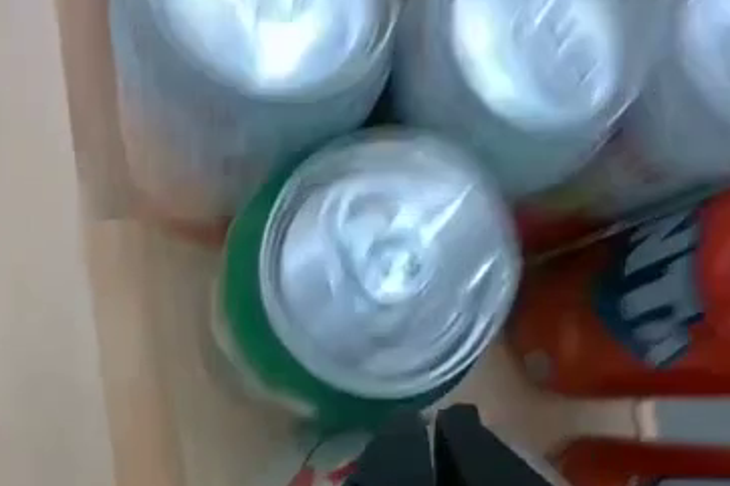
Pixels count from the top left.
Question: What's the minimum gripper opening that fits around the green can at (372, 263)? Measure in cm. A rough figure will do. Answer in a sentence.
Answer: It measures about 7 centimeters.

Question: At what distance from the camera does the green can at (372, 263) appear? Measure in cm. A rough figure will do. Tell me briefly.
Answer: Roughly 13 centimeters.

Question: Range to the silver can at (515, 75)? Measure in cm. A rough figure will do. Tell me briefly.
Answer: 15 centimeters, roughly.

